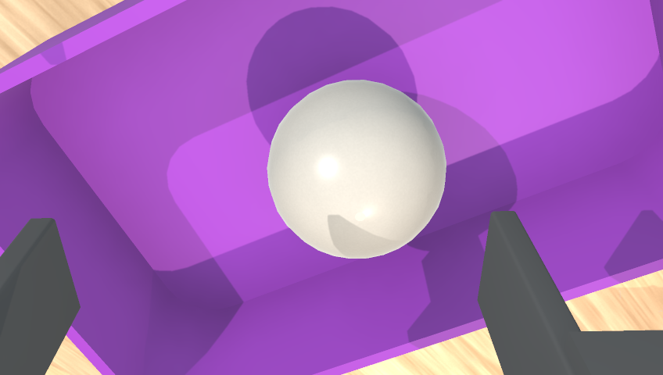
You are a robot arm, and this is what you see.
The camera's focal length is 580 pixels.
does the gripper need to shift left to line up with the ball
No

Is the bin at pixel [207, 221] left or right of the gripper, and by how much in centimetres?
The horizontal offset in the image from the tool tip to the bin is 4.4 centimeters left.

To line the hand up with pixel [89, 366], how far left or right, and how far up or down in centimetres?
Lining up the fingers on pixel [89, 366] means moving them 12.0 centimeters left and 17.1 centimeters down.

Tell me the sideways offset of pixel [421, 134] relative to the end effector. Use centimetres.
Taken left-right from the claw, pixel [421, 134] is located 4.3 centimeters right.

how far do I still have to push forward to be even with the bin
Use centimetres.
The fingertips would draw even with the bin after a forward move of 12.9 centimeters.

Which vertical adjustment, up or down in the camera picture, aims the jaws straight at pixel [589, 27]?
For the jaws to point directly at pixel [589, 27], the camera frame direction is up.

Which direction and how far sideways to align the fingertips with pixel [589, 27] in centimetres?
The sideways correction needed to align the end effector with pixel [589, 27] is 11.4 centimeters right.

